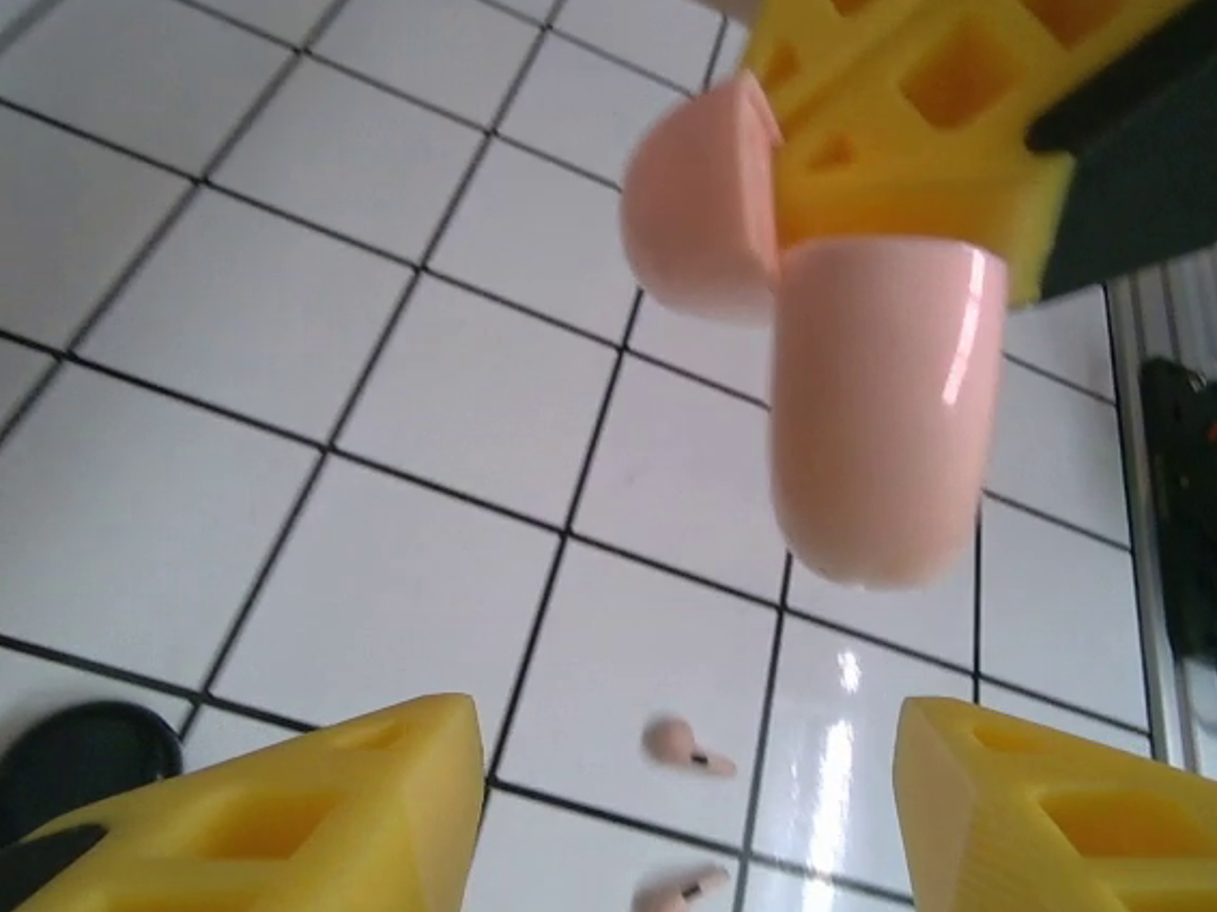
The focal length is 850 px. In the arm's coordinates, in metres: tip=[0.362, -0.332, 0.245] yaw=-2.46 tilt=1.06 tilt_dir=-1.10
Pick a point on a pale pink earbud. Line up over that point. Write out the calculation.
Pale pink earbud: at (669, 738)
Going straight down, the gripper lands at: (445, 881)
Offset right in the picture: about 0.077 m
Offset up in the picture: about 0.051 m
Picture right, in the arm's axes = (cos(yaw), sin(yaw)) = (cos(-2.46), sin(-2.46)) = (-0.777, -0.630)
Picture up, in the arm's axes = (-sin(yaw), cos(yaw)) = (0.630, -0.777)
Move = offset right * picture right + offset up * picture up = 0.077 * (-0.777, -0.630) + 0.051 * (0.630, -0.777) = (-0.028, -0.088) m
New position = tip + move = (0.362, -0.332) + (-0.028, -0.088) = (0.334, -0.420) m
Distance to move = sqrt((-0.028)^2 + (-0.088)^2) = 0.092 m
Already lined up (within 0.02 m)? 0.092 >= 0.02, so no
